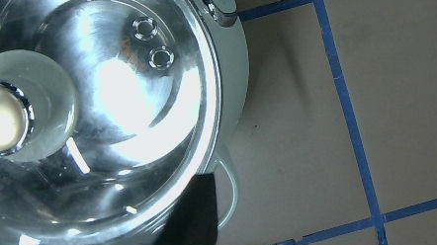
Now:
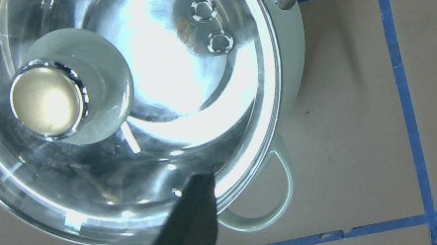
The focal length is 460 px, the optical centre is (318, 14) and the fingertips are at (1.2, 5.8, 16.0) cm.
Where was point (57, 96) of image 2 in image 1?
[3, 113]
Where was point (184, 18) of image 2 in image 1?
[126, 36]
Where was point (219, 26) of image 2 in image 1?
[164, 44]
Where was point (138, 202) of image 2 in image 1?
[84, 220]
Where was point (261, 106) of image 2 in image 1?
[204, 116]
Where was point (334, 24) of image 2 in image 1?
[277, 40]
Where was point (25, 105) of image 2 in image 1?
out of view
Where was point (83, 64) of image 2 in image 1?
[29, 83]
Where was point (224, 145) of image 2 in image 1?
[173, 161]
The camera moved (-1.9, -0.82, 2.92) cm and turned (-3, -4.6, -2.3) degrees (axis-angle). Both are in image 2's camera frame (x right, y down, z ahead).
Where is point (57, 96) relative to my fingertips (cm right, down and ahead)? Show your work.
Match in image 1: (3, 113)
Lens distortion: small
With the camera's turn undone = (3, 113) rotated by (3, 4.6, 2.3) degrees = (54, 73)
Shift in y = 73 − 96 = -23 px
Pixels from centre = 73 − 14 = 59 px
Depth = (focal length × move down − pixels from centre × move ahead) ÷ shift = (460 × (-0.82) − 59 × 2.92) ÷ (-23) = (-377.2 − 172.28) ÷ (-23) = -549.48 ÷ (-23) = 23.9 cm
Right of the camera = (x − centre x) × depth ÷ focal length = (57 − 318) × 23.9 ÷ 460 = -13.6 cm
Down from the camera = (y − centre y) × depth ÷ focal length = (96 − 14) × 23.9 ÷ 460 = 4.3 cm
Offset = (right, down, depth) − fingertips = (-13.6, 4.3, 23.9) − (1.2, 5.8, 16.0) = (-14.8, -1.5, 7.9) cm
Between the fingers? no
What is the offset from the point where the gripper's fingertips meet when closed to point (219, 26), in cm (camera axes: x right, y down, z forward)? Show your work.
Match in image 1: (164, 44)
Lens distortion: small, but there's too little parallax to triangulate reliably
Estimated depth ≈ 38.6 cm
Right of the camera = (x − centre x) × depth ÷ focal length = (219 − 318) × 38.6 ÷ 460 = -8.3 cm
Down from the camera = (y − centre y) × depth ÷ focal length = (26 − 14) × 38.6 ÷ 460 = 1.0 cm
Offset = (right, down, depth) − fingertips = (-8.3, 1.0, 38.6) − (1.2, 5.8, 16.0) = (-9.5, -4.8, 22.6) cm
Between the fingers? no
